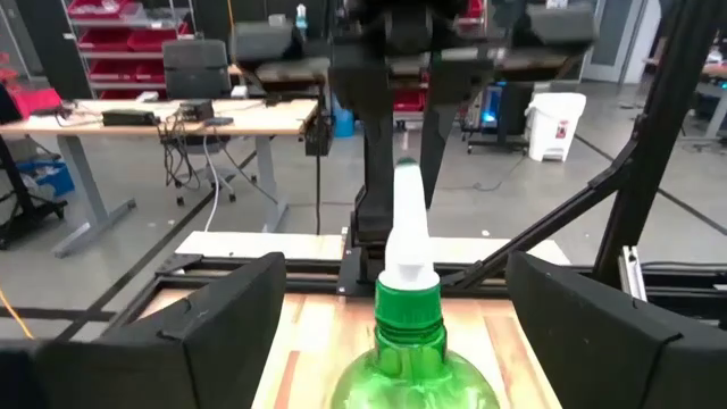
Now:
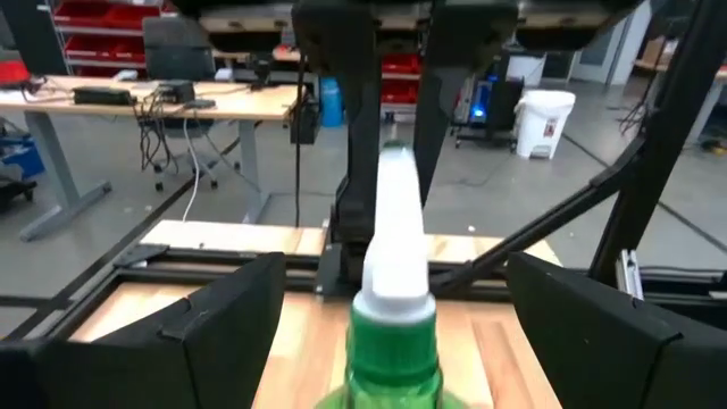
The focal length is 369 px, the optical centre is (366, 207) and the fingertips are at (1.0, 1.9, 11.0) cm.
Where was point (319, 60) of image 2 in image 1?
[347, 99]
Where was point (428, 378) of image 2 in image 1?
[435, 331]
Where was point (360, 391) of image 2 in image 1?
[386, 341]
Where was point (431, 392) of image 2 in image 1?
[437, 342]
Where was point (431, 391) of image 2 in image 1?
[437, 341]
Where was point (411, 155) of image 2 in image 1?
[419, 169]
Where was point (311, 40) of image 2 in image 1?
[341, 86]
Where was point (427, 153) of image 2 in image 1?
[430, 168]
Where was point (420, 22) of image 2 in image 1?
[422, 68]
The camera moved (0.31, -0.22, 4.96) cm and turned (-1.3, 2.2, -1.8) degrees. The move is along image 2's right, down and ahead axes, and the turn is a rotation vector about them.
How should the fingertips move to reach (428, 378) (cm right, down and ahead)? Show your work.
In image 1: (435, 331)
Lens distortion: small
Corrected for the turn = (435, 331) rotated by (1.3, -2.2, 1.8) degrees = (416, 323)
Disparity in y = 323 − 378 = -55 px
Pixels from centre = 323 − 207 = 116 px
Depth = (focal length × move down − pixels from centre × move ahead) / disparity = (369 × (-0.22) − 116 × 4.96) / (-55) = (-81.18 − 575.36) / (-55) = -656.54 / (-55) = 11.9 cm
Right of the camera = (x − centre x) × depth / focal length = (428 − 366) × 11.9 / 369 = 2.0 cm
Down from the camera = (y − centre y) × depth / focal length = (378 − 207) × 11.9 / 369 = 5.5 cm
Offset = (right, down, depth) − fingertips = (2.0, 5.5, 11.9) − (1.0, 1.9, 11.0) = (1.0, 3.6, 0.9) cm
Between the fingers? no
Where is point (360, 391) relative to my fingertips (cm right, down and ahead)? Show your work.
In image 1: (386, 341)
Lens distortion: small
Corrected for the turn = (386, 341) rotated by (1.3, -2.2, 1.8) degrees = (368, 332)
Disparity in y = 332 − 391 = -59 px
Pixels from centre = 332 − 207 = 125 px
Depth = (focal length × move down − pixels from centre × move ahead) / disparity = (369 × (-0.22) − 125 × 4.96) / (-59) = (-81.18 − 620) / (-59) = -701.18 / (-59) = 11.9 cm
Right of the camera = (x − centre x) × depth / focal length = (360 − 366) × 11.9 / 369 = -0.2 cm
Down from the camera = (y − centre y) × depth / focal length = (391 − 207) × 11.9 / 369 = 5.9 cm
Offset = (right, down, depth) − fingertips = (-0.2, 5.9, 11.9) − (1.0, 1.9, 11.0) = (-1.2, 4.0, 0.9) cm
Between the fingers? no
